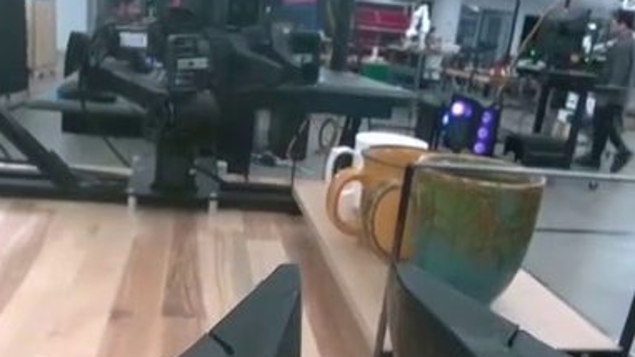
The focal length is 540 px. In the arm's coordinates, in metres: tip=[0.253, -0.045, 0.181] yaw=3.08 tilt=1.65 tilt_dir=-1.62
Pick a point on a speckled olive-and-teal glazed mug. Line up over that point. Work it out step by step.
Speckled olive-and-teal glazed mug: at (474, 206)
Spot straight below the gripper: below the picture
Gap right in the picture ~ 0.138 m
Gap up in the picture ~ 0.294 m
Picture right, in the arm's axes = (cos(yaw), sin(yaw)) = (cos(3.08), sin(3.08)) = (-0.998, 0.062)
Picture up, in the arm's axes = (-sin(yaw), cos(yaw)) = (-0.062, -0.998)
Move = gap right * picture right + gap up * picture up = 0.138 * (-0.998, 0.062) + 0.294 * (-0.062, -0.998) = (-0.156, -0.285) m
New position = tip + move = (0.253, -0.045) + (-0.156, -0.285) = (0.097, -0.330) m
Length of the move = sqrt((-0.156)**2 + (-0.285)**2) = 0.325 m
Lined up before moving (within 0.02 m)? 0.325 >= 0.02, so no
